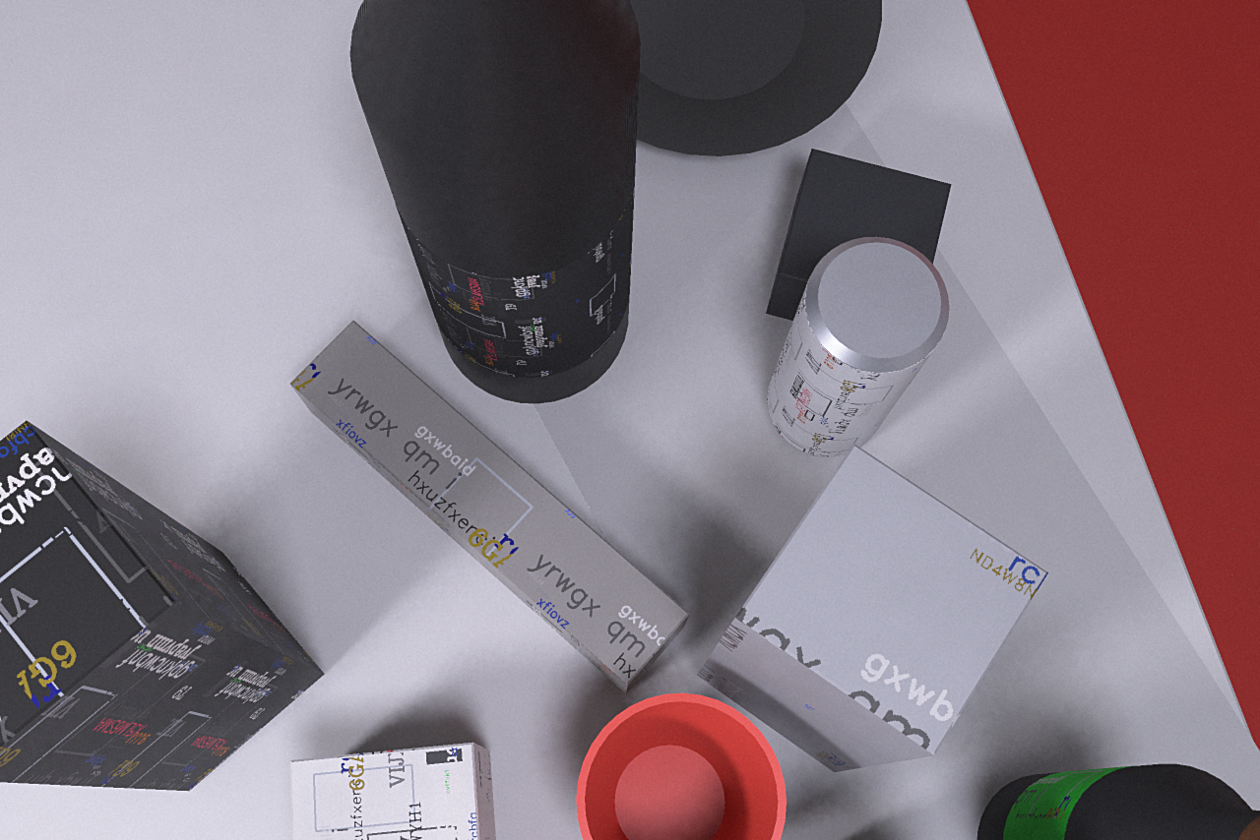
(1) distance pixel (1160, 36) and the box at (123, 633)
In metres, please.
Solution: 1.407
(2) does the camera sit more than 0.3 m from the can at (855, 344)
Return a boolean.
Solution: true
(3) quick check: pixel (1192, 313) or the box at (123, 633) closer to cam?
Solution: box at (123, 633)
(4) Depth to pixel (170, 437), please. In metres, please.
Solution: 0.625
